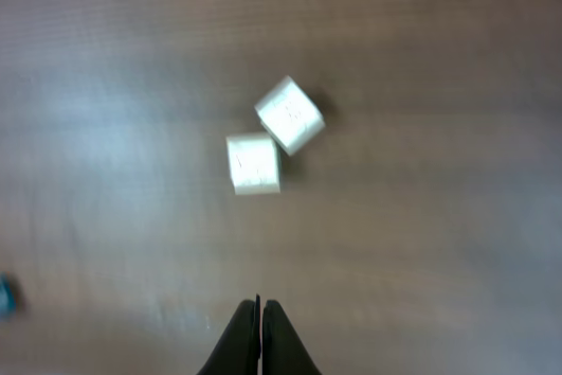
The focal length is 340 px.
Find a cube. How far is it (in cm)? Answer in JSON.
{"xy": [290, 115], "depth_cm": 21.9}
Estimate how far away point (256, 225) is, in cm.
26.1
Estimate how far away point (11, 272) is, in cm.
29.8
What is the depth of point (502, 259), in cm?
23.9
